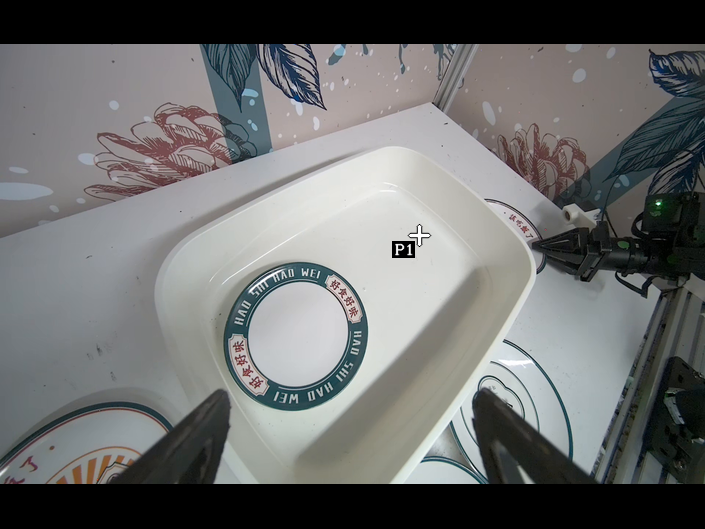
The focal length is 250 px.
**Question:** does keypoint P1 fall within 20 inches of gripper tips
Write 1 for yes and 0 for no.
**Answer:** 1

